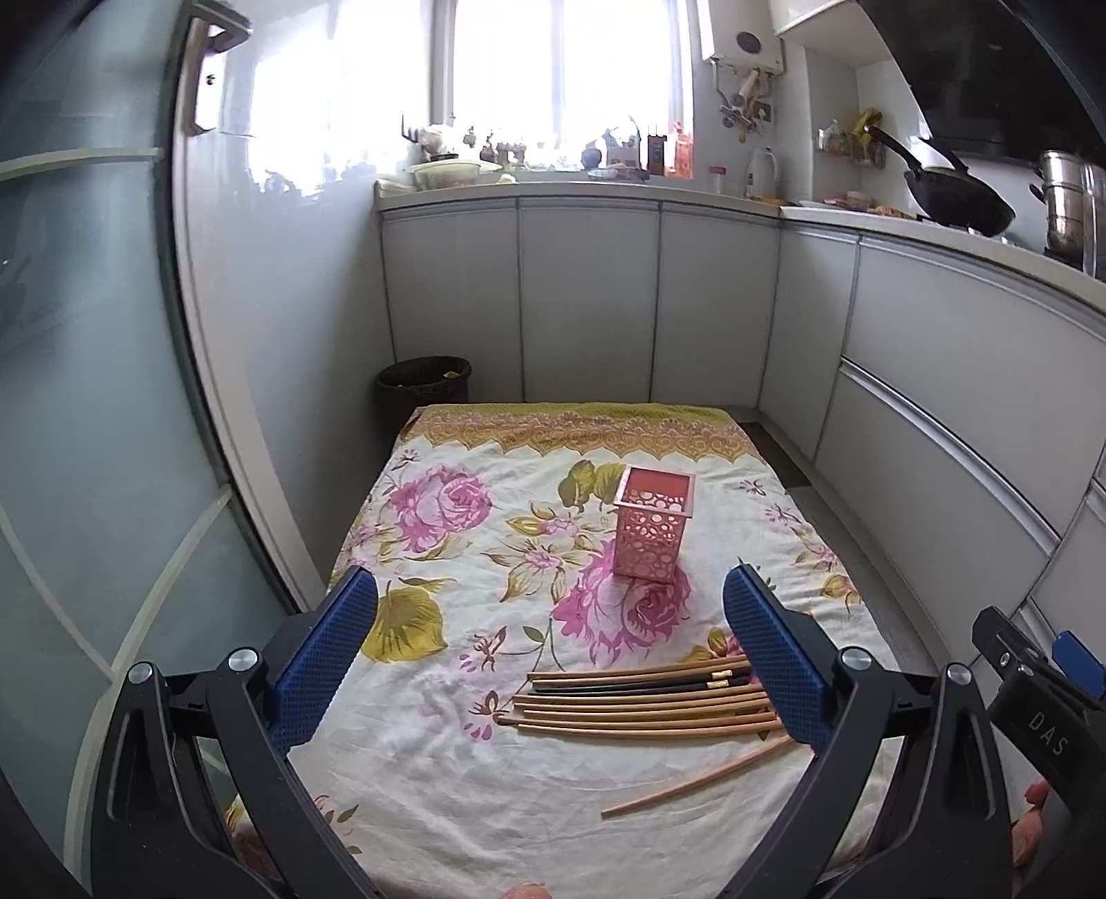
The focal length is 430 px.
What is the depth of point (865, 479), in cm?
81.5
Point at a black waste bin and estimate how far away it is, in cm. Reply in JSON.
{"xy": [393, 395], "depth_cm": 99.9}
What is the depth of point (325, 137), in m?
0.647
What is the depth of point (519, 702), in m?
0.323
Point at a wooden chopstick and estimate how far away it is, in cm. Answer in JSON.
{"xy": [743, 763], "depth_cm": 25.2}
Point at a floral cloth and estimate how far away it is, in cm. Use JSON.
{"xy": [485, 544], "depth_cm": 50.3}
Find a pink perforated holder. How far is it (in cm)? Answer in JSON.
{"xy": [654, 541], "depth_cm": 42.2}
